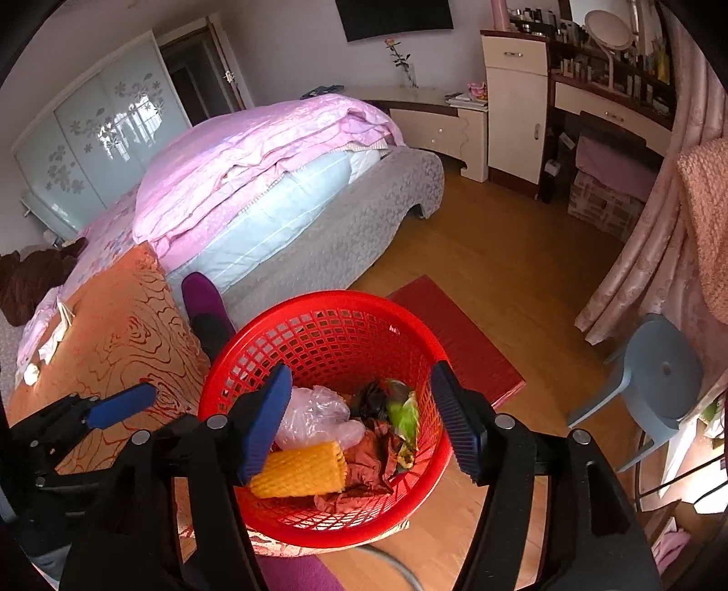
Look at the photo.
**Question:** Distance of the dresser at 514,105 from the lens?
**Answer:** ~0.821 meters.

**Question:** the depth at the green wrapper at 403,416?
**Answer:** ~0.239 meters.

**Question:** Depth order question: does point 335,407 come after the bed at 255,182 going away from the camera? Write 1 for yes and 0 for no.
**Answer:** 0

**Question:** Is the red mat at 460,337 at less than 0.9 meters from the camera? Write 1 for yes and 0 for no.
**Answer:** 1

